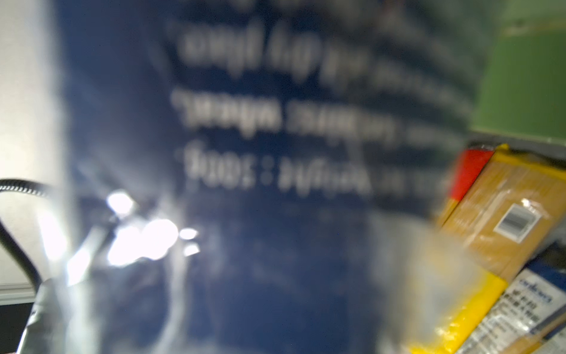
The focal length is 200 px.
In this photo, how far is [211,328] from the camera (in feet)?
0.23

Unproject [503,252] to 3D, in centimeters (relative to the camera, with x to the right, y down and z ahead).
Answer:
(27.5, 8.8, 26.9)

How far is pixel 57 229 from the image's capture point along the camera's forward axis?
8.1 centimetres

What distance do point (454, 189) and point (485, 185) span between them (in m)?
0.03

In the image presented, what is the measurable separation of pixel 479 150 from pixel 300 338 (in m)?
0.37

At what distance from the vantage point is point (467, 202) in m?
0.30

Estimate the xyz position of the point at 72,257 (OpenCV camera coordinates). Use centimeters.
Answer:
(-8.9, 3.2, 7.9)

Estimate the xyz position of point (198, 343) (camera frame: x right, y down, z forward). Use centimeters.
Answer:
(-3.0, 5.5, 7.0)

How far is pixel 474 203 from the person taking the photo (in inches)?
11.58

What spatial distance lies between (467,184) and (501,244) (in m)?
0.08

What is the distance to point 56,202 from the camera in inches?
3.09

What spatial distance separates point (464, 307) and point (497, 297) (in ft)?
0.12

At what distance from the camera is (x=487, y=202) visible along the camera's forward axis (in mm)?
286

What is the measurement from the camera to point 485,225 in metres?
0.28

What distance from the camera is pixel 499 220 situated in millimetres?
276

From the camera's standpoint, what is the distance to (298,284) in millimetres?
80
